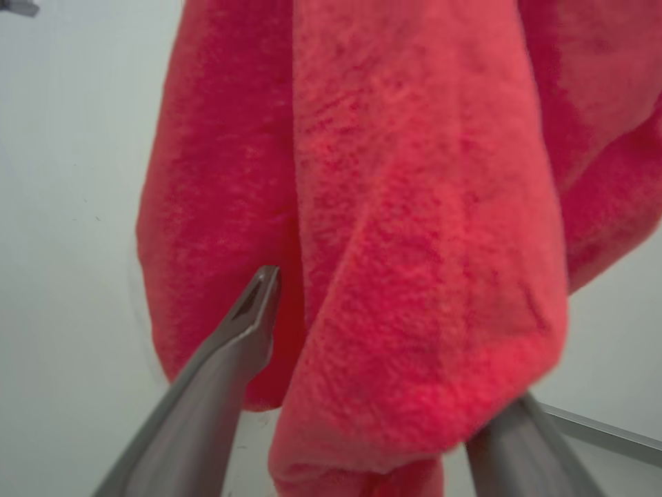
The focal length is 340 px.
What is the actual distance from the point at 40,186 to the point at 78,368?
0.257 m

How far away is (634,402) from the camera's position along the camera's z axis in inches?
20.89

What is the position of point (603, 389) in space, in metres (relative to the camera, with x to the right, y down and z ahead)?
(0.461, 0.239, 0.552)

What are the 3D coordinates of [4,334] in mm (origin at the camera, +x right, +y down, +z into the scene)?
(-394, 104, 399)

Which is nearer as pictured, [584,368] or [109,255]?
[109,255]

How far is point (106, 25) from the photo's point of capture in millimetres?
419

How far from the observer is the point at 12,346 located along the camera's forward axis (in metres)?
0.407

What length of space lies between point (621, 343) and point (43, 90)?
86.9 centimetres

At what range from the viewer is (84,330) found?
47.3cm

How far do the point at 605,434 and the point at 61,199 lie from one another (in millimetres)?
932

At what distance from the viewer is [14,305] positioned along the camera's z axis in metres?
0.403

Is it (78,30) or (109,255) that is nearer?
(78,30)

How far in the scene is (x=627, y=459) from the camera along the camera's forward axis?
1.921 feet

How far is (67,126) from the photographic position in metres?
0.407

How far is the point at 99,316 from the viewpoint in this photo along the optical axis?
1.600ft

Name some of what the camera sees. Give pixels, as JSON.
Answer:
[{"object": "cloth", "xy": [419, 208]}]

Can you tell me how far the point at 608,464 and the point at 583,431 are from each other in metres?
0.067

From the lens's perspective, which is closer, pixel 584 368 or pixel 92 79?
pixel 92 79
